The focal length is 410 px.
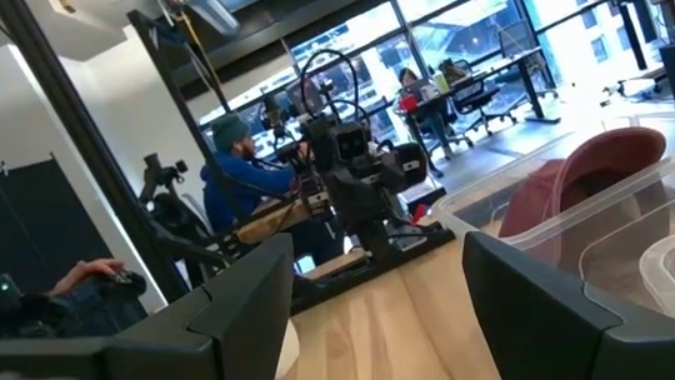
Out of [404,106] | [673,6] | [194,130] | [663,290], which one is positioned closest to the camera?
[663,290]

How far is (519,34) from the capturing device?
4.442m

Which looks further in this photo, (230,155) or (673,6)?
(673,6)

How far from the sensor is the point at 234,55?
4.526 meters

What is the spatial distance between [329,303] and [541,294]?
2.199ft

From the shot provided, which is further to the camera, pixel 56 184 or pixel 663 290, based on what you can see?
pixel 56 184

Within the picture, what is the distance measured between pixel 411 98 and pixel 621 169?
13.607 ft

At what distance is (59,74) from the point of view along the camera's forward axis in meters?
0.646

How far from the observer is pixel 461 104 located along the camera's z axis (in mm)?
4422

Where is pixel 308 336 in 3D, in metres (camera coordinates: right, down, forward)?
(-0.045, 0.231, 0.641)

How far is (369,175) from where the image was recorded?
23.24 inches

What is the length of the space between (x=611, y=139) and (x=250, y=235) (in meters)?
1.570

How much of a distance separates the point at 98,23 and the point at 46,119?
974 millimetres

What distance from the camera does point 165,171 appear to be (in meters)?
1.955

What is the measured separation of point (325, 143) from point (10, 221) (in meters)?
3.380

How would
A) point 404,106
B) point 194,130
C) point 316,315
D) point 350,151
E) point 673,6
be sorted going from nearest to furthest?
point 350,151 → point 316,315 → point 194,130 → point 673,6 → point 404,106

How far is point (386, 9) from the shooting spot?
14.840 ft

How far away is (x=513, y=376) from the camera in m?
0.082

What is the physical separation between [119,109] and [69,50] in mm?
698

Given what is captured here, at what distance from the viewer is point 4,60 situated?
3.254 metres

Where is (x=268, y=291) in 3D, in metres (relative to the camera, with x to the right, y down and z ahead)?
(-0.013, 0.020, 0.079)

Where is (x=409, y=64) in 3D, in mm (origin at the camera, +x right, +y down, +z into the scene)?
(816, -1418, 4547)

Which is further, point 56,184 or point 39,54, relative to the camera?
point 56,184
